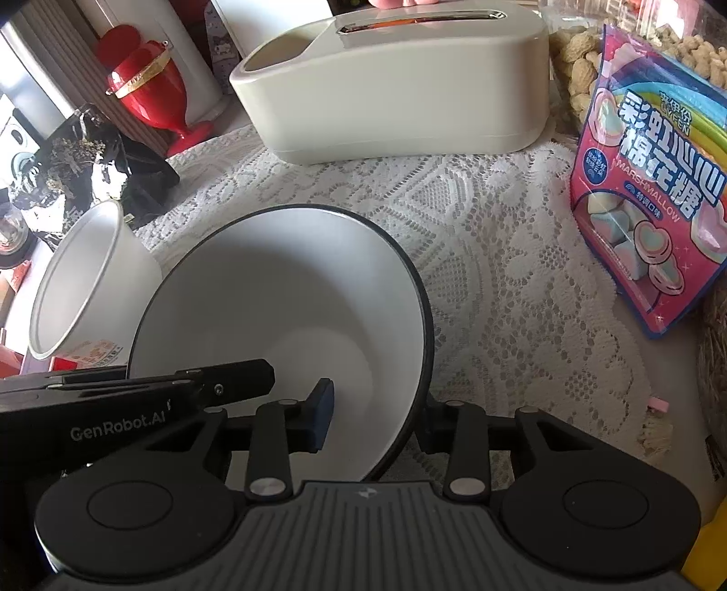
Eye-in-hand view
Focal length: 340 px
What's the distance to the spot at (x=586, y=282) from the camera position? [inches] Maybe 6.5 in.
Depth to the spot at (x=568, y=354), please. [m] The depth is 0.154 m.
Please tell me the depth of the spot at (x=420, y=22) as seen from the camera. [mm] I'd say 169 mm.
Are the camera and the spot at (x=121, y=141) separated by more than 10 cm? Yes
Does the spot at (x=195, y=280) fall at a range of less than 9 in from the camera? Yes
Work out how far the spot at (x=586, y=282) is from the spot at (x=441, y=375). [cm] That's roughly 10.0 cm.
